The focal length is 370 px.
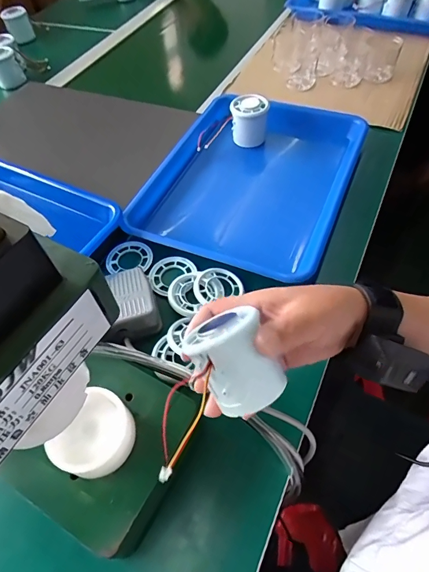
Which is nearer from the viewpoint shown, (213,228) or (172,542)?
(172,542)

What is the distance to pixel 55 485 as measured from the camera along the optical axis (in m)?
0.277

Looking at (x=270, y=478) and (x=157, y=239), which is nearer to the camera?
(x=270, y=478)

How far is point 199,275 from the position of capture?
426mm

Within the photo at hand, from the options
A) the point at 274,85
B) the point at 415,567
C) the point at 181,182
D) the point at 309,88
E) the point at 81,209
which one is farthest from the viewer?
the point at 274,85

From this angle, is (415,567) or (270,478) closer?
(415,567)

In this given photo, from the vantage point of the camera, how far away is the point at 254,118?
54.0cm

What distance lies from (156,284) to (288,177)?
31.5cm

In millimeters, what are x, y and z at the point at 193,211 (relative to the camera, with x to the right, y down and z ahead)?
(-33, -120, 595)

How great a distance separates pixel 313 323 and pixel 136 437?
166mm

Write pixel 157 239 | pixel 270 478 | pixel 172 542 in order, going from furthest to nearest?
1. pixel 157 239
2. pixel 270 478
3. pixel 172 542

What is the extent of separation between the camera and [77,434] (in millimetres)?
282

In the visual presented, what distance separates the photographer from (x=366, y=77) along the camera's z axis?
2.229 feet

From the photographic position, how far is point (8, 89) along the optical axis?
0.754 metres

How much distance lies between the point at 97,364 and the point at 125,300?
81 mm

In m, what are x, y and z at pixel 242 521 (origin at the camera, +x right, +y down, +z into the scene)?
(0.023, 0.194, 0.305)

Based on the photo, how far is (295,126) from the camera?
608 millimetres

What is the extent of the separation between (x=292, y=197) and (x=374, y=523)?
18.35 inches

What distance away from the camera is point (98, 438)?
279mm

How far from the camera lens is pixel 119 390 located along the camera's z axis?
32.2 centimetres

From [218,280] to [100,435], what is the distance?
21.0cm

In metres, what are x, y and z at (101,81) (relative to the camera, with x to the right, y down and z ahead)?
(-0.572, -1.037, 1.874)
